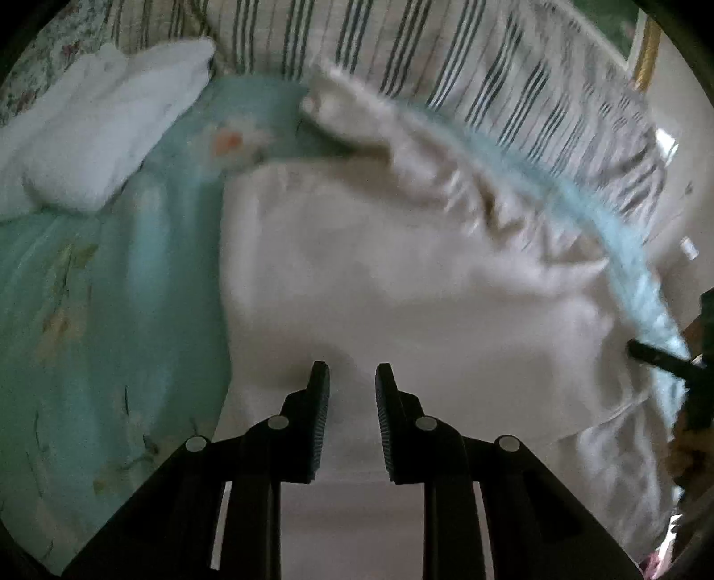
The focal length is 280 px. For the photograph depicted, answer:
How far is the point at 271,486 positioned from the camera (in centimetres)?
5.4

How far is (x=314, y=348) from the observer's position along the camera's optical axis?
14.0 cm

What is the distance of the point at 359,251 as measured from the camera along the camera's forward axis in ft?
0.578

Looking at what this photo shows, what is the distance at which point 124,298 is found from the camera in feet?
0.413

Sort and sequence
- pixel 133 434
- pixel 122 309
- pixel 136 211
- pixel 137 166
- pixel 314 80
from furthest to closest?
pixel 314 80 > pixel 137 166 > pixel 136 211 > pixel 122 309 > pixel 133 434

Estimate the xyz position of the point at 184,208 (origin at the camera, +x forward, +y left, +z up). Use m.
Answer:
(0.178, 0.132, 0.071)

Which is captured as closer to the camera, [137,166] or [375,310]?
[375,310]

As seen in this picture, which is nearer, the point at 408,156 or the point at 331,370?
the point at 331,370

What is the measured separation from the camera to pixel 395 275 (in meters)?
0.172

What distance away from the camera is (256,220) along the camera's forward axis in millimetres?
171

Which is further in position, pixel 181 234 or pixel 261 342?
pixel 181 234

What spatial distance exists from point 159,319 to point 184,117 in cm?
28.8

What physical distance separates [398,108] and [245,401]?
417mm

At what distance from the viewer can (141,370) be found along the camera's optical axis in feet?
0.359

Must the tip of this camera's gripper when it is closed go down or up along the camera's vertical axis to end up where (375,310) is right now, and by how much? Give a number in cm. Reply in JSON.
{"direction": "up", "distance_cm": 2.8}

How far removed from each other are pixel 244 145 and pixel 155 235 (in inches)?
5.58

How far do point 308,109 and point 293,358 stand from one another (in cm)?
27.4

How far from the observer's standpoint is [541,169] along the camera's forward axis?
38.5cm

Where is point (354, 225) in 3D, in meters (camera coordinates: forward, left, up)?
(0.188, -0.002, 0.051)

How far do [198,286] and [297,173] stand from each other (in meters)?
0.120

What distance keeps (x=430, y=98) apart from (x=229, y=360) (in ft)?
1.448

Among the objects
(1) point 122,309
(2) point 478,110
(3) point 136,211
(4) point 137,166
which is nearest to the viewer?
(1) point 122,309

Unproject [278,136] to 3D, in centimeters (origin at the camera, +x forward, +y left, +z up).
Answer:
(25.6, 8.0, 17.7)

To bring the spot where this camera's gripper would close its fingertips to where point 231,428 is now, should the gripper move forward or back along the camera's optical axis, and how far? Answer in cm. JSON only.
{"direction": "back", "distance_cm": 2.0}

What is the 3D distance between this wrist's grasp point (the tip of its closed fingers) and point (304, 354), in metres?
0.026

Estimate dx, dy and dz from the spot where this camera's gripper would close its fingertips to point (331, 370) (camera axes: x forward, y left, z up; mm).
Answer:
(6, 10, -2)

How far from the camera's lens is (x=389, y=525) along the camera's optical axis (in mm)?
94
